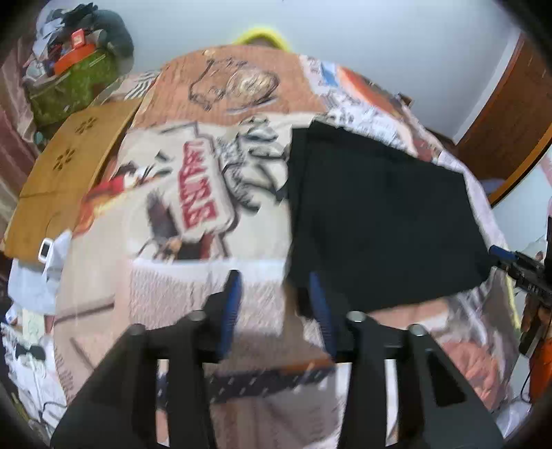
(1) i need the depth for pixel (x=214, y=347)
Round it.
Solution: 7 cm.
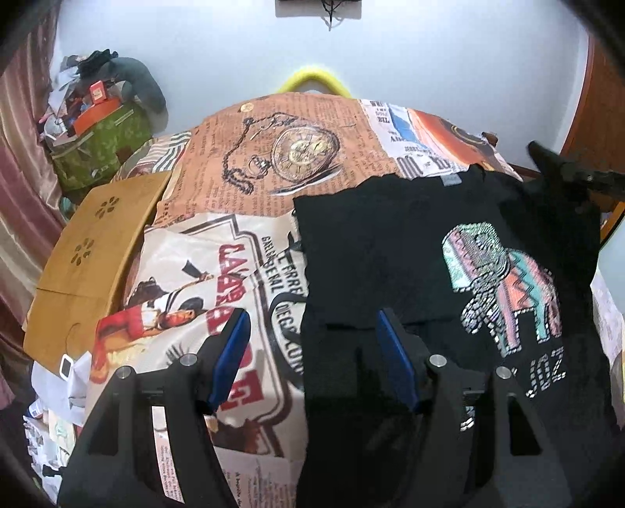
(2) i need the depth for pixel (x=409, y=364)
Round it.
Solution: 7 cm.
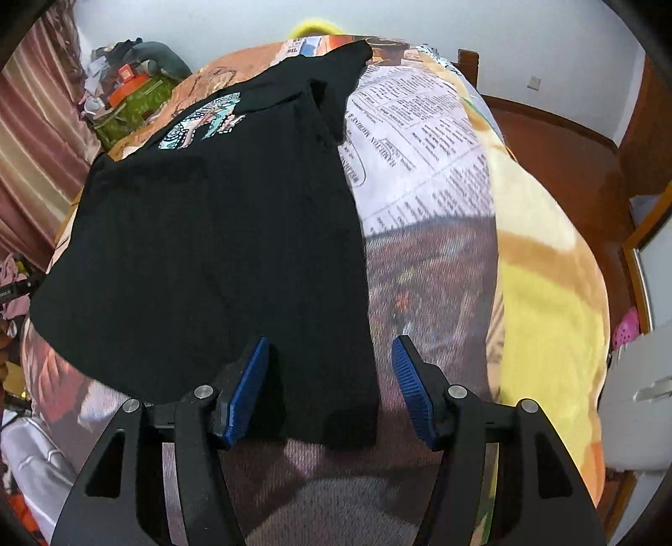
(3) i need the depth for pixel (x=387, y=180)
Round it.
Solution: 14 cm.
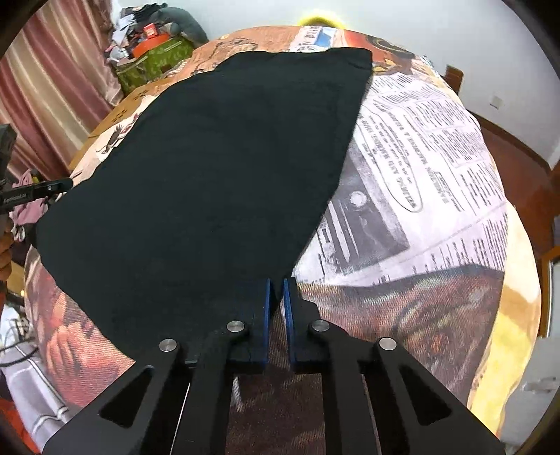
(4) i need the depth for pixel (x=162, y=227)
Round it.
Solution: 14 cm.
